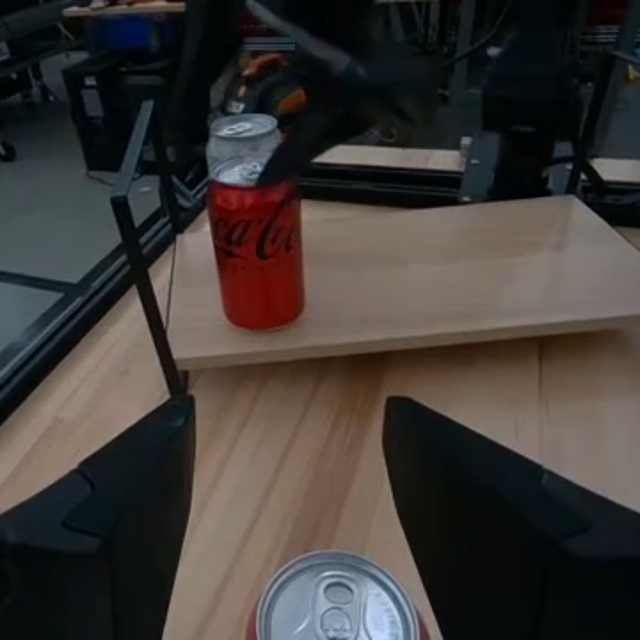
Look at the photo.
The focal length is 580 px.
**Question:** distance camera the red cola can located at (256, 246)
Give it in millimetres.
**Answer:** 403

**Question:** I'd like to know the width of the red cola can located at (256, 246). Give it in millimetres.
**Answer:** 63

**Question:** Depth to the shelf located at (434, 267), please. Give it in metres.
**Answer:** 0.496

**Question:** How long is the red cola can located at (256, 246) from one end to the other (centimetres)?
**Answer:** 12.9

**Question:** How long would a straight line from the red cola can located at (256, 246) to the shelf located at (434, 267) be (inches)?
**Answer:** 7.1

